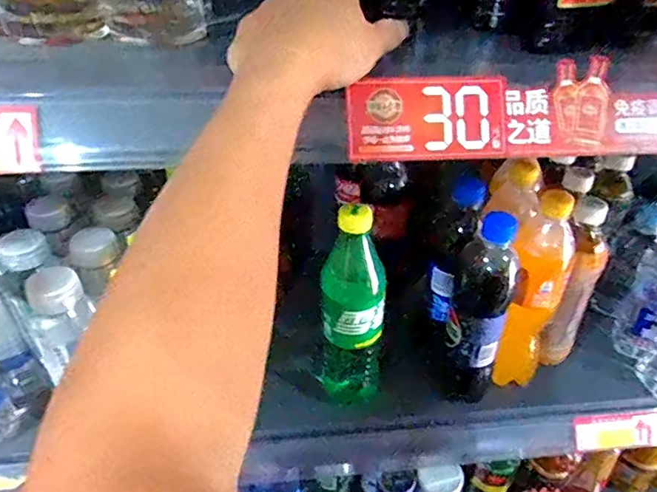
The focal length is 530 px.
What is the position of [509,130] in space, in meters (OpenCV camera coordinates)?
(0.118, -0.075, 0.337)

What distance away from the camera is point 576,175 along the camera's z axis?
1.883 feet

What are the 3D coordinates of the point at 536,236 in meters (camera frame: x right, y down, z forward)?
(0.219, -0.011, 0.545)

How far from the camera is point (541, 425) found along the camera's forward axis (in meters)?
0.58

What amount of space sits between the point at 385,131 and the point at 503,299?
0.26 m

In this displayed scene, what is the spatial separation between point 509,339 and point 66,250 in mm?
457

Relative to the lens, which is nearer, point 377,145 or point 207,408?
point 207,408

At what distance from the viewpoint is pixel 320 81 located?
0.938 feet

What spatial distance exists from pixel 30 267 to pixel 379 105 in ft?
1.21

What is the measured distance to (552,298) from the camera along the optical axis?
0.52 m

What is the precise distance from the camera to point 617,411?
58.1 cm

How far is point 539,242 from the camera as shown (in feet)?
1.76

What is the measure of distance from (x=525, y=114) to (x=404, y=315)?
1.134 feet

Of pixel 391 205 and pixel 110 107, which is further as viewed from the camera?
pixel 391 205

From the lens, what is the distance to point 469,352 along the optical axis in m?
0.54

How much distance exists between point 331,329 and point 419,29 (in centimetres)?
31.7

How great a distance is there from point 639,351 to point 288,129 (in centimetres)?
57.9

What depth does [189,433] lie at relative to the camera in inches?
7.65

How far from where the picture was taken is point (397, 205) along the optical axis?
593 millimetres

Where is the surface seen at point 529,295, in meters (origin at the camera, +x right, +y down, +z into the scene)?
(0.201, 0.049, 0.517)

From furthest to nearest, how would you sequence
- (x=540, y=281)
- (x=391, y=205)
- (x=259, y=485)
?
1. (x=259, y=485)
2. (x=391, y=205)
3. (x=540, y=281)

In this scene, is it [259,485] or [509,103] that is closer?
[509,103]

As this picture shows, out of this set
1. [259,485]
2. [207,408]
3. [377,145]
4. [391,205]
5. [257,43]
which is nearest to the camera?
[207,408]
